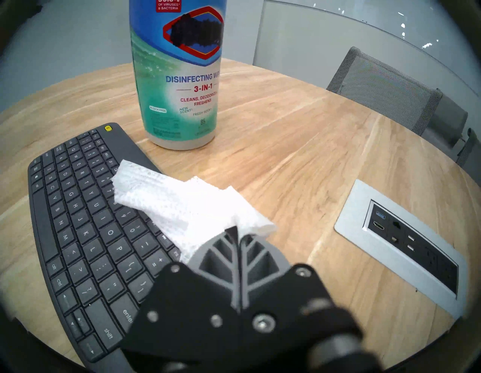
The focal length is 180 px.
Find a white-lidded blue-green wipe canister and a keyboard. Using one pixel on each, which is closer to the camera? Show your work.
White-lidded blue-green wipe canister: at (176, 35), depth ≈ 15.4 cm
Keyboard: at (102, 251), depth ≈ 12.7 cm
Comparison: 12.7 < 15.4
Answer: keyboard
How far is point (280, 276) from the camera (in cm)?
7.1
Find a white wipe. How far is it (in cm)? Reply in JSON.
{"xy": [191, 211], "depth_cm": 14.5}
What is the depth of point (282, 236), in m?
0.180
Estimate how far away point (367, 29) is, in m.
1.482
